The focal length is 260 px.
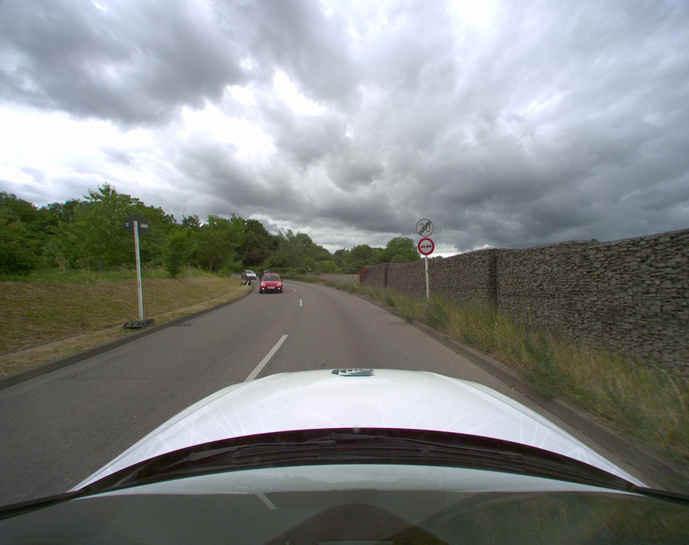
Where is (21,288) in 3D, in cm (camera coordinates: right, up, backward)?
(-878, -47, -690)

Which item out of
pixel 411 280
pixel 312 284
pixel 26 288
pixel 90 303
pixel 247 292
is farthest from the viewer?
pixel 312 284

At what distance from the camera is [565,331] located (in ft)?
14.3

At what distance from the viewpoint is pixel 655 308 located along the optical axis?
3183 millimetres

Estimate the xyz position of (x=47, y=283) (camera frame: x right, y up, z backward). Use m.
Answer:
(-9.01, -0.36, -7.70)

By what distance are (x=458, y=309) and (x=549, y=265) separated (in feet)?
6.39

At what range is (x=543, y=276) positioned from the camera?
5139mm

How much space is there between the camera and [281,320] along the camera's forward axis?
8.83 metres

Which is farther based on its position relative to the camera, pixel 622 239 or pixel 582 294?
pixel 582 294

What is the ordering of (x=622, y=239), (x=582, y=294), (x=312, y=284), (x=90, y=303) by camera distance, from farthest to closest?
(x=312, y=284) > (x=90, y=303) > (x=582, y=294) > (x=622, y=239)

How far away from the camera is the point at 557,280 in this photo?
4.67m

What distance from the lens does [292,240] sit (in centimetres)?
6261

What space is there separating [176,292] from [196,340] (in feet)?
26.8

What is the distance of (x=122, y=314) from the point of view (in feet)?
27.4

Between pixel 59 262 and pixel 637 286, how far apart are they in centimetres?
1643

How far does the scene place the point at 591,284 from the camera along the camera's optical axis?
158 inches

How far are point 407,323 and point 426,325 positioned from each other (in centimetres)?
106

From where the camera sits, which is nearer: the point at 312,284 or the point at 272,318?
the point at 272,318

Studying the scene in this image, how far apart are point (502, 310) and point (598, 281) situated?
85.9 inches

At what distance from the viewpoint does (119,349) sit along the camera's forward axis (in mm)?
5603

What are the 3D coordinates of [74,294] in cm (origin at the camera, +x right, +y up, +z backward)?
(-850, -71, -796)

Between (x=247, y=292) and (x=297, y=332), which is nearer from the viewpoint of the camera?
(x=297, y=332)

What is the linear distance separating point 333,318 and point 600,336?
6.55 m
